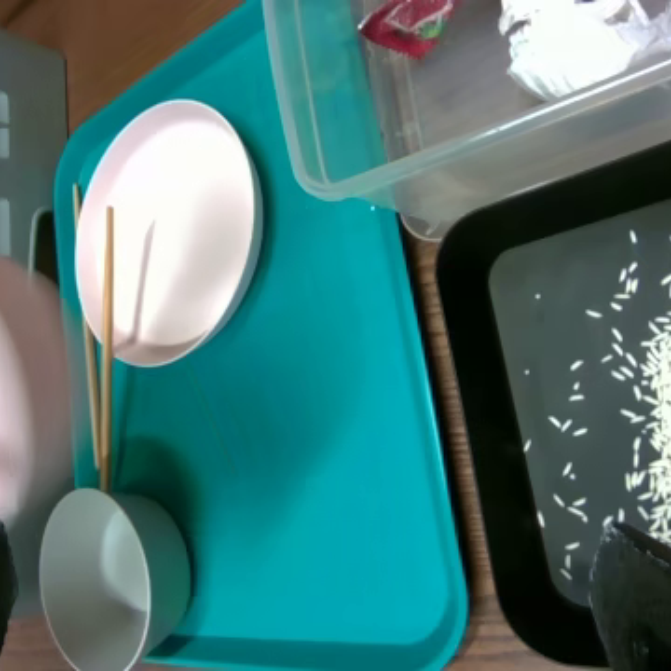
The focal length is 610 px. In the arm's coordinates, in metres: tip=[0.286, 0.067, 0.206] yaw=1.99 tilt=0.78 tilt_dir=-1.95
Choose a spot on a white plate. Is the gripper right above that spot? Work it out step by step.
White plate: pixel (183, 222)
Spot straight below the gripper: (577, 452)
Gap right in the picture ≈ -0.254 m
Gap up in the picture ≈ 0.146 m
Picture right, in the arm's axes = (cos(yaw), sin(yaw)) = (cos(1.99), sin(1.99)) = (-0.407, 0.913)
Picture up, in the arm's axes = (-sin(yaw), cos(yaw)) = (-0.913, -0.407)
Move = gap right * picture right + gap up * picture up = -0.254 * (-0.407, 0.913) + 0.146 * (-0.913, -0.407) = (-0.030, -0.291) m
Goal = tip + move = (0.286, 0.067) + (-0.030, -0.291) = (0.256, -0.224) m
Distance to move = sqrt((-0.030)^2 + (-0.291)^2) = 0.293 m
Lined up (within 0.02 m)? 0.293 >= 0.02, so no
